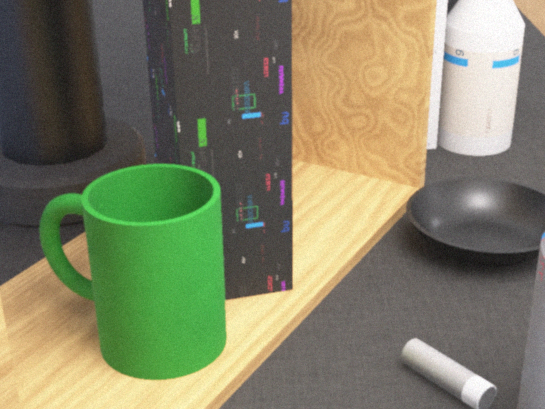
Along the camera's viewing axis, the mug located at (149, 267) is 41 centimetres out.
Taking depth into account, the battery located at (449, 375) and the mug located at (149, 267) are 15 centimetres apart.
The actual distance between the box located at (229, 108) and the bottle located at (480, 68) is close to 28 centimetres.
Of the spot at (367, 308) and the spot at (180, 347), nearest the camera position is the spot at (180, 347).
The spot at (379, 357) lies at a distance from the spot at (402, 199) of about 17 centimetres.
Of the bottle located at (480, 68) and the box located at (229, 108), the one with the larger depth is the bottle.
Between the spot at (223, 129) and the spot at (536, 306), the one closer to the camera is the spot at (536, 306).
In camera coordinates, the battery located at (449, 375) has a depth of 43 centimetres.
